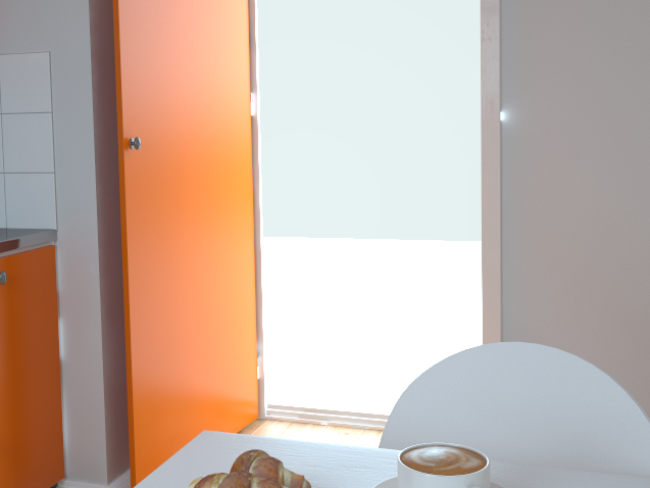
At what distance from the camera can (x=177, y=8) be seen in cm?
291

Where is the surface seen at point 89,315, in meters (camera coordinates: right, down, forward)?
(-0.73, 0.22, 2.79)

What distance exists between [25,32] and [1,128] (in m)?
0.31

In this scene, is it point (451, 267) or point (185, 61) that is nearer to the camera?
point (185, 61)

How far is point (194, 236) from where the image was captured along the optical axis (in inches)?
121

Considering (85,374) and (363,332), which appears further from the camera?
(363,332)

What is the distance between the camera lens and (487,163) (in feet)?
10.7

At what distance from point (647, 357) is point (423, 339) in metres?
6.21

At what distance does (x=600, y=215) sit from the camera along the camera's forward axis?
3.21 metres

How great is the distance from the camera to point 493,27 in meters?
3.19

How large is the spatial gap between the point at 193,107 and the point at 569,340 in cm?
156

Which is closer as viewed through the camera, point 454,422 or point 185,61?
point 454,422

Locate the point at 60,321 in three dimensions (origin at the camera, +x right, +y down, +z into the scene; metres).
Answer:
(-0.83, 0.24, 2.82)

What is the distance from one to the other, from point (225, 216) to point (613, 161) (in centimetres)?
137

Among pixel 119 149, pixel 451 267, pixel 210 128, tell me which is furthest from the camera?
pixel 451 267

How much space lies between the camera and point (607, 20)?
311 cm

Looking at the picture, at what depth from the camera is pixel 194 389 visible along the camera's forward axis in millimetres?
3123

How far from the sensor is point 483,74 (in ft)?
10.6

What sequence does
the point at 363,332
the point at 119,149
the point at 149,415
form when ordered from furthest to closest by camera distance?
the point at 363,332 > the point at 149,415 > the point at 119,149

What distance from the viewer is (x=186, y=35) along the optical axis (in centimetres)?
297

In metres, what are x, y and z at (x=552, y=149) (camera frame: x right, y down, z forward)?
(0.80, -0.33, 3.22)

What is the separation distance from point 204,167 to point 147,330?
2.07 ft

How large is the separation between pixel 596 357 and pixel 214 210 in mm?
1441
